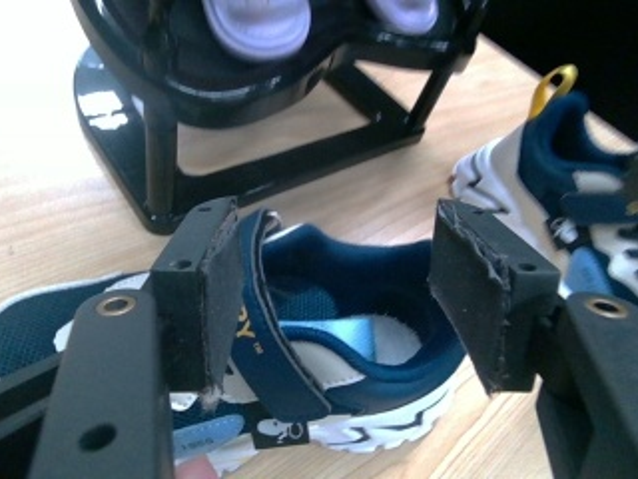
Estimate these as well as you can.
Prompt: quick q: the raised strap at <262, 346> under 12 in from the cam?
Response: yes

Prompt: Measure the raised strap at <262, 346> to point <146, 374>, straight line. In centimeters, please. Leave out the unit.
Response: 8.8

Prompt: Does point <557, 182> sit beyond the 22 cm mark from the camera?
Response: yes

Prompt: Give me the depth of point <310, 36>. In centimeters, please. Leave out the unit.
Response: 23.5

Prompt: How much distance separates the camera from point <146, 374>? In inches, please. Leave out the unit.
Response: 2.3

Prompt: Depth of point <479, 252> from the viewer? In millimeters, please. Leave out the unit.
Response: 89

